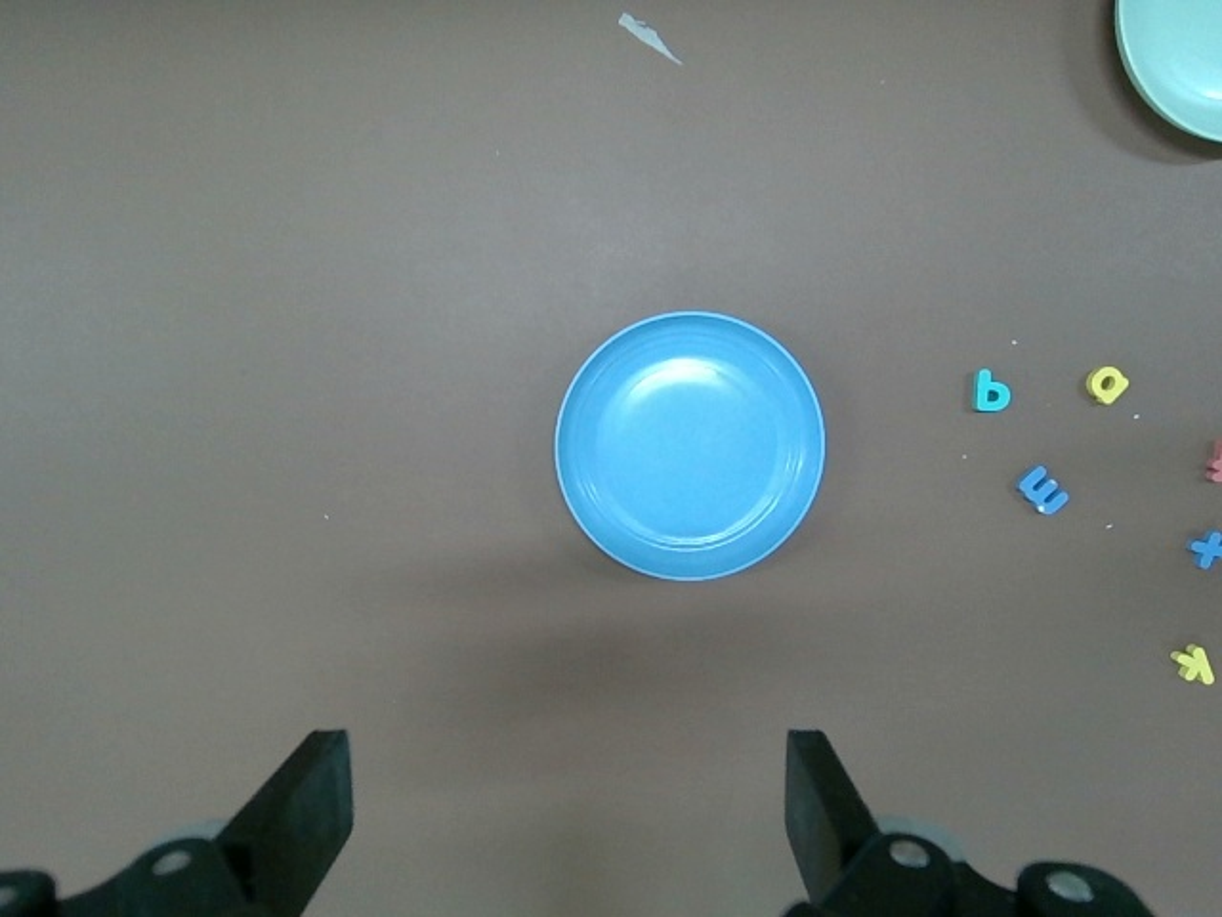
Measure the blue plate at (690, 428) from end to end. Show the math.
Real size ~ 19.7 cm
Endpoints: (690, 312), (690, 579)
Size in the image = 579 - 312 = 267 px
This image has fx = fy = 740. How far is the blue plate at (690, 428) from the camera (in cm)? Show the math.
Depth = focal length * real size / size in the image = 740 * 19.7 / 267 = 54.6 cm
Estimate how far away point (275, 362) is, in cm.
55.4
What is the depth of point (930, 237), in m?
0.55
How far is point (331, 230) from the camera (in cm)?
54.3
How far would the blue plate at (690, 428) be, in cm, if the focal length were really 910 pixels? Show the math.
Depth = focal length * real size / size in the image = 910 * 19.7 / 267 = 67.1 cm
